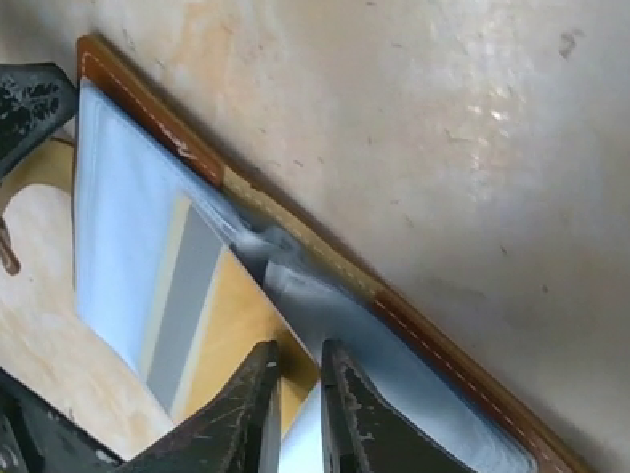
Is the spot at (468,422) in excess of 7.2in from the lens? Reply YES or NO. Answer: NO
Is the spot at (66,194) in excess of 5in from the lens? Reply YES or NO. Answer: YES
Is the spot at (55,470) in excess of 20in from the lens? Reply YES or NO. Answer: NO
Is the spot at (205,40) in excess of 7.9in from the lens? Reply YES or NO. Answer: NO
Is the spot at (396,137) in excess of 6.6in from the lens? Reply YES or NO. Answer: NO
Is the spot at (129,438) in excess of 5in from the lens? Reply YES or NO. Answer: YES
